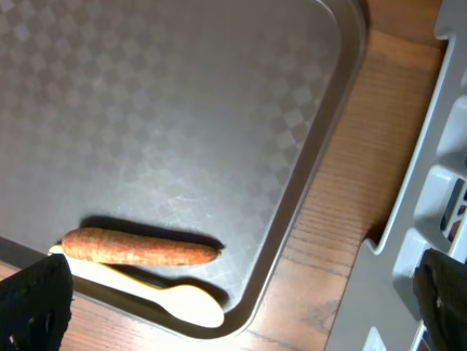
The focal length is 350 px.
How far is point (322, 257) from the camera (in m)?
0.282
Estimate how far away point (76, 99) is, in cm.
27.9
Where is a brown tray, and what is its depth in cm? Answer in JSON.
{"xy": [121, 91], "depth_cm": 27.3}
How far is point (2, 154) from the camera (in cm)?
29.8
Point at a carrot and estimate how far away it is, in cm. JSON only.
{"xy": [94, 244], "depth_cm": 27.5}
